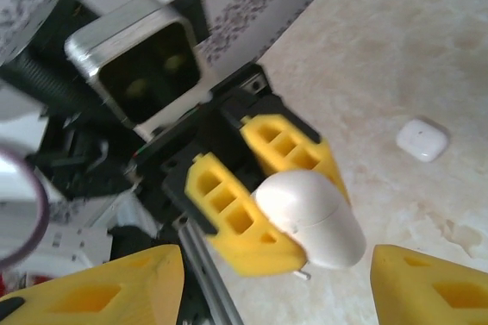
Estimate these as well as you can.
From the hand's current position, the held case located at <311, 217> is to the right.
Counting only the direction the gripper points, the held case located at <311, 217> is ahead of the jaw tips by 1.2 inches.
